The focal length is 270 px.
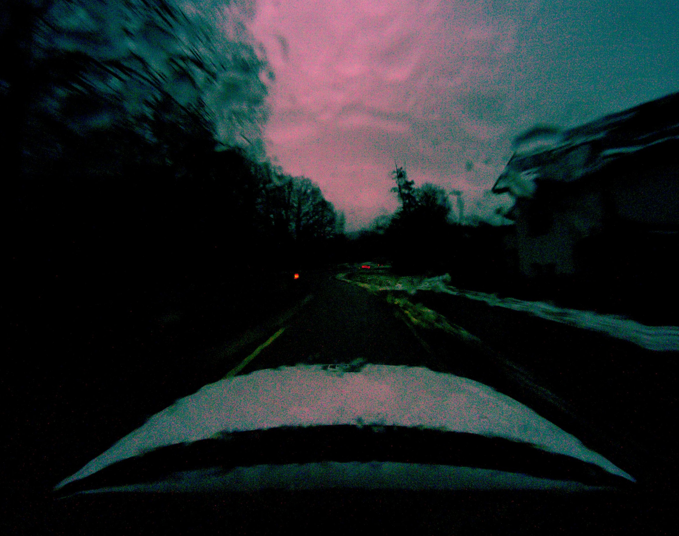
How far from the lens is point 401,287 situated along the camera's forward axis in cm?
1900

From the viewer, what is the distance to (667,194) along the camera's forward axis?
11516mm

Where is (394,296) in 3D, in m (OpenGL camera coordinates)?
(2.88, -1.40, -13.46)

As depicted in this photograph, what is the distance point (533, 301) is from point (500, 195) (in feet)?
29.4

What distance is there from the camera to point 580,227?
12.5 m

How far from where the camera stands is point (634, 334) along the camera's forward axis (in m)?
5.12

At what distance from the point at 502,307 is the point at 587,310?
6.82ft

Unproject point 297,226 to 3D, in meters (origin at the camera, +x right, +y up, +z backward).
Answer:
(-11.65, 11.71, -75.43)

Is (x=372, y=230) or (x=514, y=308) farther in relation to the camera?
(x=372, y=230)

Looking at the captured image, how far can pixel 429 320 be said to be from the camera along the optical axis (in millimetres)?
7032

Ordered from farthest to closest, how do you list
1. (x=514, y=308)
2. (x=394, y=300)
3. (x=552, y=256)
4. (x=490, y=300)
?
1. (x=552, y=256)
2. (x=394, y=300)
3. (x=490, y=300)
4. (x=514, y=308)

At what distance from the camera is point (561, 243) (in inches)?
538

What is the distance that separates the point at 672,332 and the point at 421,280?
1873cm

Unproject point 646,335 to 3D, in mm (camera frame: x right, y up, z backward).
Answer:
(5841, -1262, -5024)

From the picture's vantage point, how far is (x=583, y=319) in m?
6.38

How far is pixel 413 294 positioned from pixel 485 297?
3.88 metres

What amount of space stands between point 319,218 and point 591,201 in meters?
63.9

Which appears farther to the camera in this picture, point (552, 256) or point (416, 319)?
point (552, 256)

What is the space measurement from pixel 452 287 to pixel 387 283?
26.0 feet

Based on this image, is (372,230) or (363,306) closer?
(363,306)

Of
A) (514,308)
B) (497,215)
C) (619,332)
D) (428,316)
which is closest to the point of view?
(619,332)

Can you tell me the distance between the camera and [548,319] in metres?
6.60

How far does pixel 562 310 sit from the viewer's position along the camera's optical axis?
299 inches
